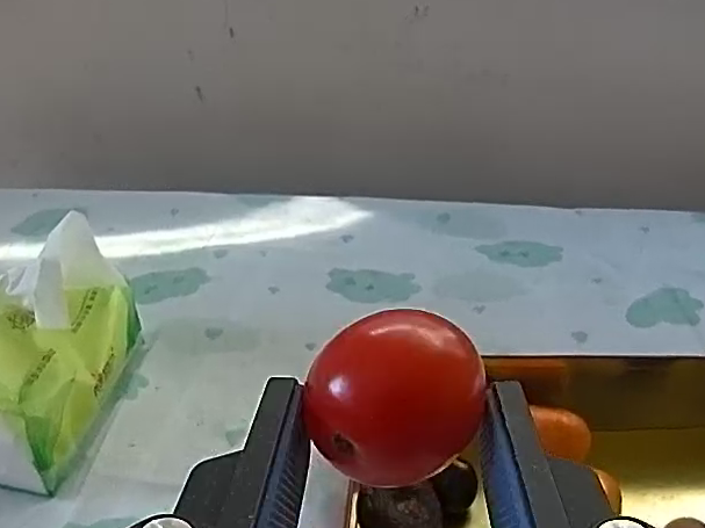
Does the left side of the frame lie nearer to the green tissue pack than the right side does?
yes

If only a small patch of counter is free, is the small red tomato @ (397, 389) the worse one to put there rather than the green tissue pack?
no

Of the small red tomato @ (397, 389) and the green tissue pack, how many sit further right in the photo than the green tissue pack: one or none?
one

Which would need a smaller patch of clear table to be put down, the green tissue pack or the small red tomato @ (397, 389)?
the small red tomato

